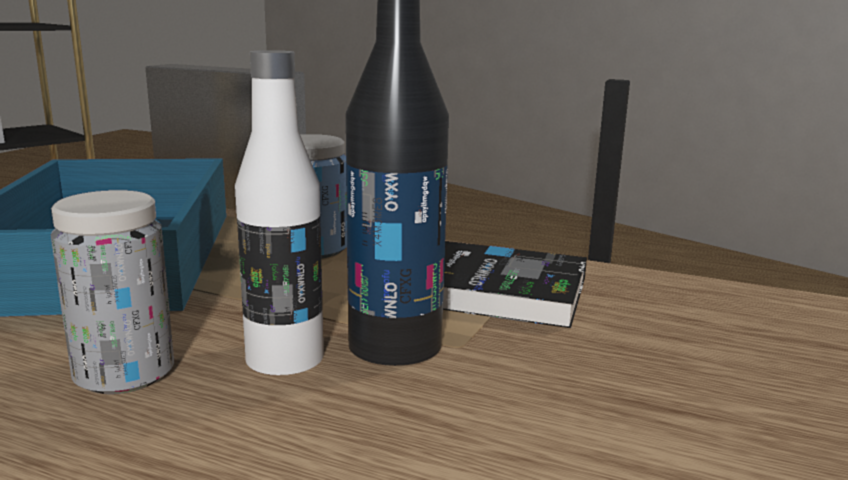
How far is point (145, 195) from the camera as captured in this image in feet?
1.67

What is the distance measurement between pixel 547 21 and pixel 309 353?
3805mm

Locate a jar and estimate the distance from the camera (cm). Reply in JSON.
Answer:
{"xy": [112, 290], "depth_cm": 47.7}

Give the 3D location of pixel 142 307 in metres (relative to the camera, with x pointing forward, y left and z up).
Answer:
(0.492, 0.192, -0.046)

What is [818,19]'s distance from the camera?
3.11 meters

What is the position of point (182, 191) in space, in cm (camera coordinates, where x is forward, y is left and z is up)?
(89.7, 30.0, 6.0)

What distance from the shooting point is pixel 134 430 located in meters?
0.46

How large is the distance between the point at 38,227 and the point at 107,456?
0.46 m

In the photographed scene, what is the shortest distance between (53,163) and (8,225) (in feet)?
0.48

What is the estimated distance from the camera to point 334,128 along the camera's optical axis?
549.8 centimetres

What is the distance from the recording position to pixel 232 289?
690 millimetres

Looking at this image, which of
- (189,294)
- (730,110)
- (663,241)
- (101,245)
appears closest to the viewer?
(101,245)

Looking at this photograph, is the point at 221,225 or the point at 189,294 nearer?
the point at 189,294

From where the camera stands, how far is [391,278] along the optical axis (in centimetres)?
52.9

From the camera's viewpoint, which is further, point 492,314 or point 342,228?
point 342,228

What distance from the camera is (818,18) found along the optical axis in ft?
10.21

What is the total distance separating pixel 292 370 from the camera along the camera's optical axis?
53.8cm

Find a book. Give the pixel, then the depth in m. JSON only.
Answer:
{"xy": [512, 283], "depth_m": 0.657}

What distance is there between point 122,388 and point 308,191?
0.614 feet
